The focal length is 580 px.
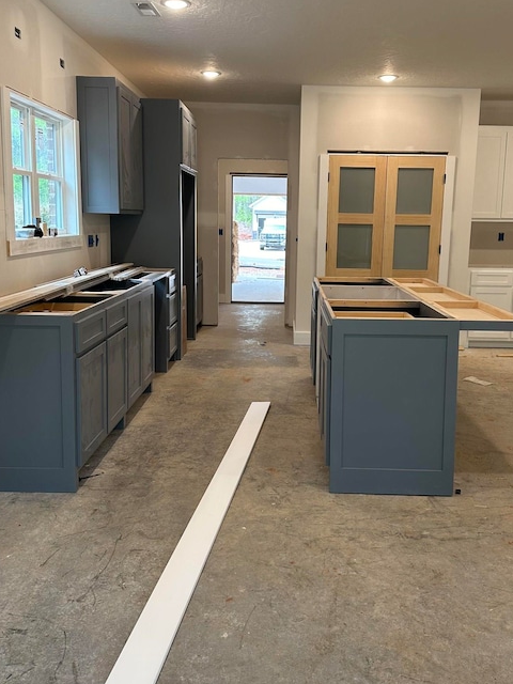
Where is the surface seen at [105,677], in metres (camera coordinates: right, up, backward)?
(-0.47, -1.04, -1.89)

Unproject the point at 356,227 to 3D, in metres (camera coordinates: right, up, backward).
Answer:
(1.12, 1.29, -6.34)

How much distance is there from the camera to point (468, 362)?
19.4 feet

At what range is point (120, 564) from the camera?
248 cm

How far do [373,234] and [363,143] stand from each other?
1007 mm

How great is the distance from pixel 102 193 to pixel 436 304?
2837 millimetres

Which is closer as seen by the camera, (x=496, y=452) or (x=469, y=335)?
(x=496, y=452)

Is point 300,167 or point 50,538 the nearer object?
point 50,538

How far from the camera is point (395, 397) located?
303 centimetres

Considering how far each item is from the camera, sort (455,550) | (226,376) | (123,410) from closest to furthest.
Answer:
1. (455,550)
2. (123,410)
3. (226,376)

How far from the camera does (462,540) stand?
2670 millimetres

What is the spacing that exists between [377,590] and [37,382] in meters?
1.91

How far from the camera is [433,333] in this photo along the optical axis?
2977mm

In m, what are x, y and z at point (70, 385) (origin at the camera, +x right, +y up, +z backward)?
(-0.96, -0.22, -3.03)

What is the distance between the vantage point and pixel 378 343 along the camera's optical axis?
3.00m

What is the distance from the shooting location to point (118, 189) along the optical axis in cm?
476

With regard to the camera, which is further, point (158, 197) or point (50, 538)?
point (158, 197)

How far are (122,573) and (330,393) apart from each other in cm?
132

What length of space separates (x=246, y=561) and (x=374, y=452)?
97cm

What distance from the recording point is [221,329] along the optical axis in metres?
7.57

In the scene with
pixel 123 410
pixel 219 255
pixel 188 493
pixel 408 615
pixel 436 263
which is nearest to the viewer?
pixel 408 615

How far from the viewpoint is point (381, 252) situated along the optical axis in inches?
251

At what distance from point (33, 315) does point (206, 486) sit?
1.28 meters
